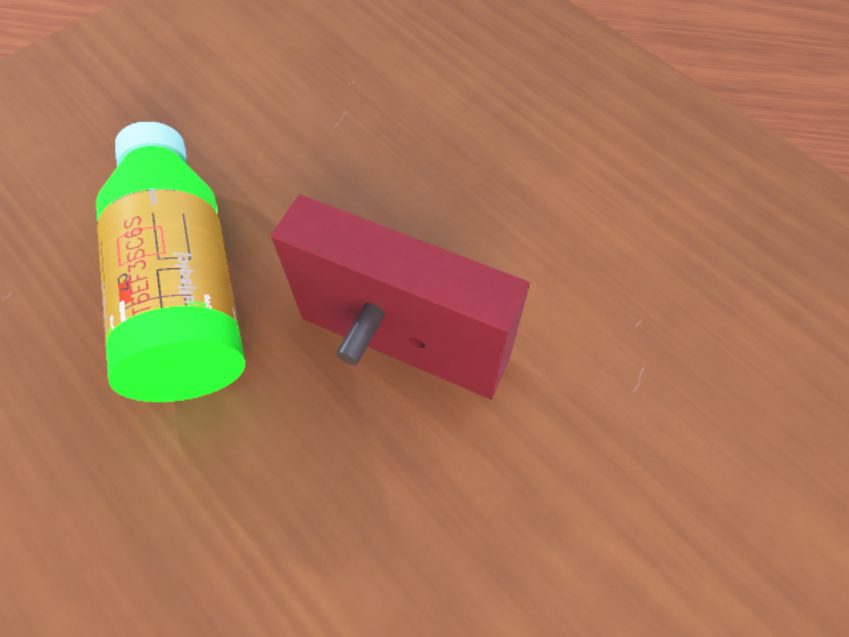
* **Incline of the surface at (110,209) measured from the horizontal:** 31 degrees
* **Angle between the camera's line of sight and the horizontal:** 62 degrees
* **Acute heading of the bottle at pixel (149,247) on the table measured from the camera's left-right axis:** 73 degrees
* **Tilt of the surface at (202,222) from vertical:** 33 degrees
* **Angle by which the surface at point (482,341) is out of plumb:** 0 degrees
